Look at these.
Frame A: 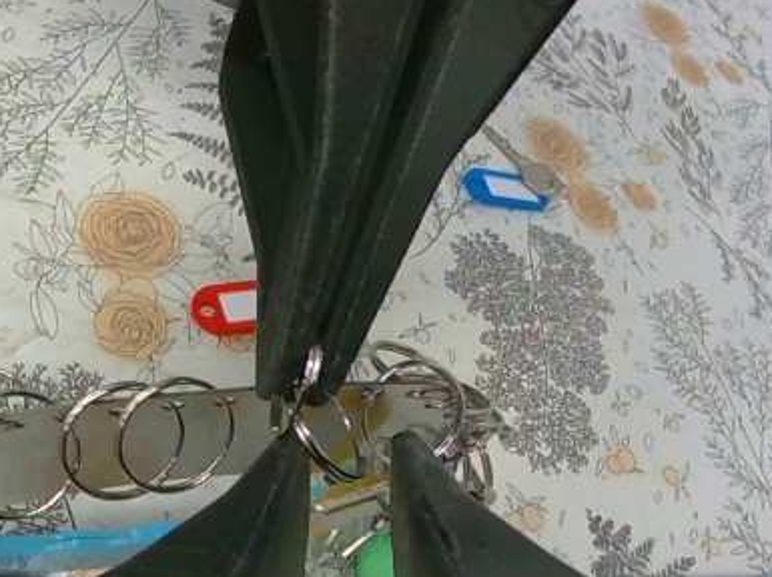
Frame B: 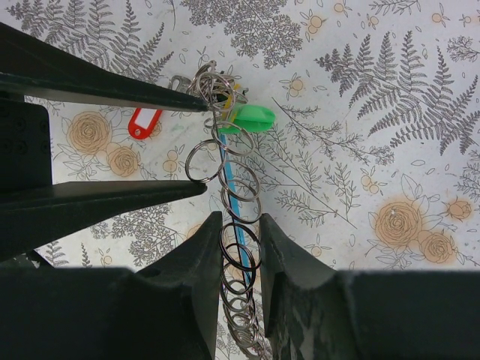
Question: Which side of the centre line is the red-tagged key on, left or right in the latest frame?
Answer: left

